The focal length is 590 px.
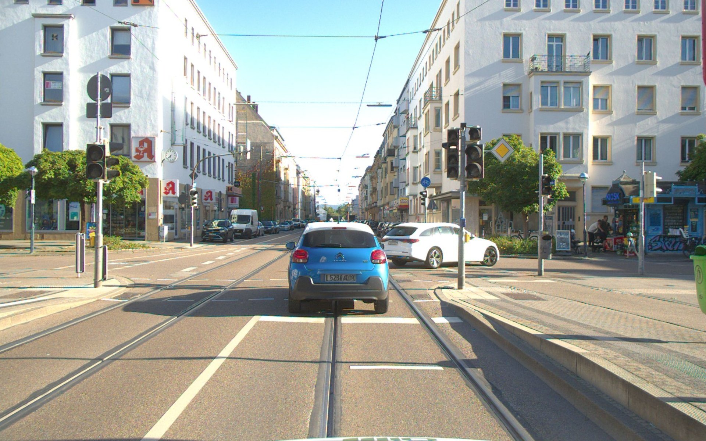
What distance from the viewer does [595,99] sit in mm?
39852

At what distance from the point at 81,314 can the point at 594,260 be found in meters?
22.0

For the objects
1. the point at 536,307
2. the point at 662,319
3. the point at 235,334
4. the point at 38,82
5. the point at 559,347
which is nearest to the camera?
the point at 559,347

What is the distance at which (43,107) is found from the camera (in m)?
38.2

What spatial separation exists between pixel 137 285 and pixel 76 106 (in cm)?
2909

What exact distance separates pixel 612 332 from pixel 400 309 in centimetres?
413

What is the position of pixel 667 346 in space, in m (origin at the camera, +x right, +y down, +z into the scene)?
(3.11, 1.24, 5.98)

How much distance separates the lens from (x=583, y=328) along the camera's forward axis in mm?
7338

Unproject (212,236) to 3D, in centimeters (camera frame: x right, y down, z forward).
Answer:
(-1027, 133, 4178)

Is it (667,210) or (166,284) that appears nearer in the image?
(166,284)

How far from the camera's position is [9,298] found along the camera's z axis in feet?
38.0

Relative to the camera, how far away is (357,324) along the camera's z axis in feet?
29.3

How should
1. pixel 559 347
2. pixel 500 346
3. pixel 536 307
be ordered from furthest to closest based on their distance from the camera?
pixel 536 307 > pixel 500 346 > pixel 559 347

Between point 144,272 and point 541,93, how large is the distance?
2930 cm

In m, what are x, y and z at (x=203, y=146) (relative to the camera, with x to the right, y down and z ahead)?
(-13.40, -5.82, 51.35)

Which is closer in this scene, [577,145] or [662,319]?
[662,319]

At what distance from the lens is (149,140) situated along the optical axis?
1517 inches

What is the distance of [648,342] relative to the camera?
6.20 meters

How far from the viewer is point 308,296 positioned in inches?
364

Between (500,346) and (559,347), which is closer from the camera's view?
(559,347)

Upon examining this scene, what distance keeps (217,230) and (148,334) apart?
34.4 metres

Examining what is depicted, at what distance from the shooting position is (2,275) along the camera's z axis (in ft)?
56.2

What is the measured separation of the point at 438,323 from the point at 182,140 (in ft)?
117
